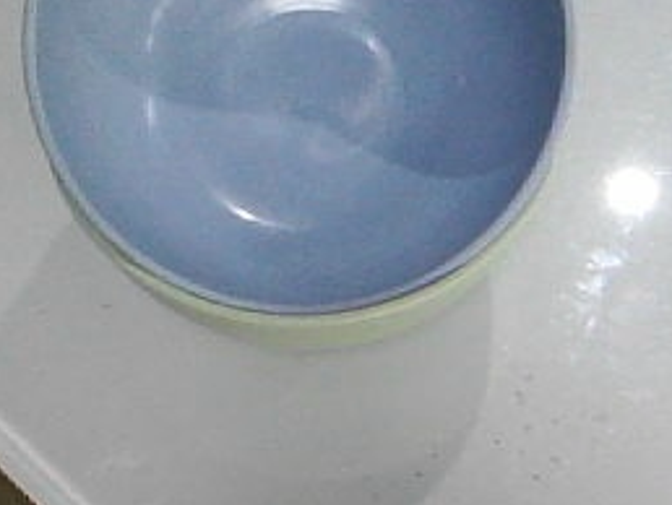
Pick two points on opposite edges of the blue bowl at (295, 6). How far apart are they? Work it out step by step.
True size ~ 13.3 cm
Edge pixels: (27, 49), (566, 49)
Size in the image = 566 - 27 = 539 px
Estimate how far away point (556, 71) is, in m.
0.321
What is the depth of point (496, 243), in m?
0.312
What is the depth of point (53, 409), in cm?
36.0
